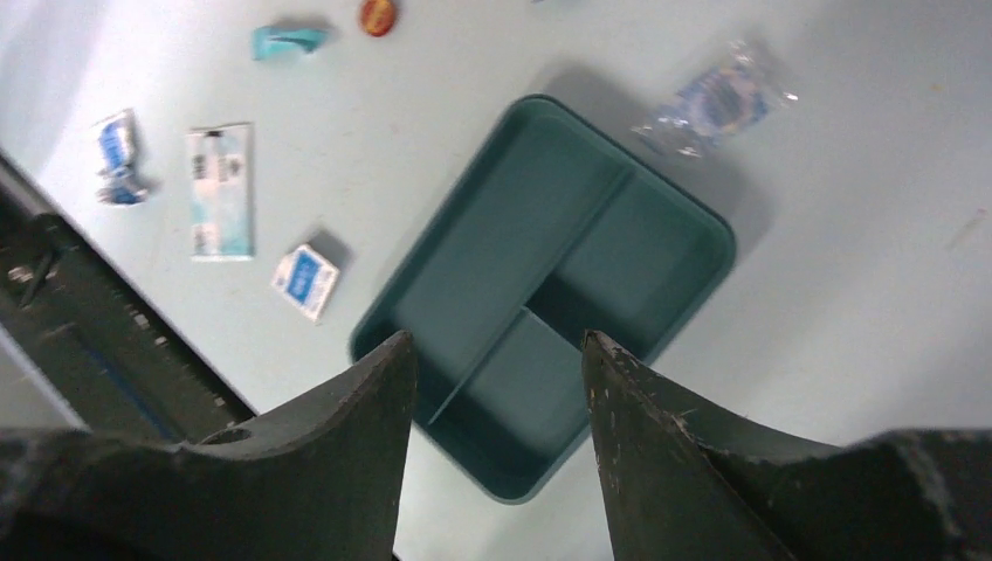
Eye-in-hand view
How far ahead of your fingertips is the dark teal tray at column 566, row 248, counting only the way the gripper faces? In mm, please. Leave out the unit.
133
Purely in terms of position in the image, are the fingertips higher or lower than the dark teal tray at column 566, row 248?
lower
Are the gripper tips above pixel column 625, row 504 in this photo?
yes
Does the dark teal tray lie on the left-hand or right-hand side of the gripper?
right
